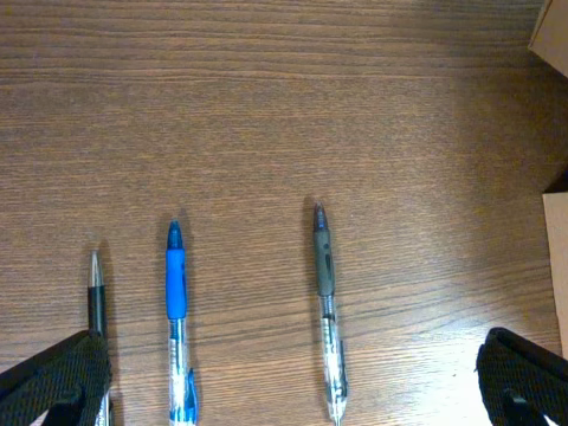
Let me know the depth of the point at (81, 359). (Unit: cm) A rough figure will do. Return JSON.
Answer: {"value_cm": 9}
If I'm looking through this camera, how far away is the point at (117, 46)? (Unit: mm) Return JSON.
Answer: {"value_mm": 233}
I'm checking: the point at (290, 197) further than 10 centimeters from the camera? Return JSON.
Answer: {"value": true}
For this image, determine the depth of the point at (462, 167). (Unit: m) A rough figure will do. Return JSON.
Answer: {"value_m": 0.25}
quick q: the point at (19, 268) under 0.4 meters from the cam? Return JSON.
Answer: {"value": true}
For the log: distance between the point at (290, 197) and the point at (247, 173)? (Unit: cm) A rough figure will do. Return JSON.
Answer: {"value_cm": 3}
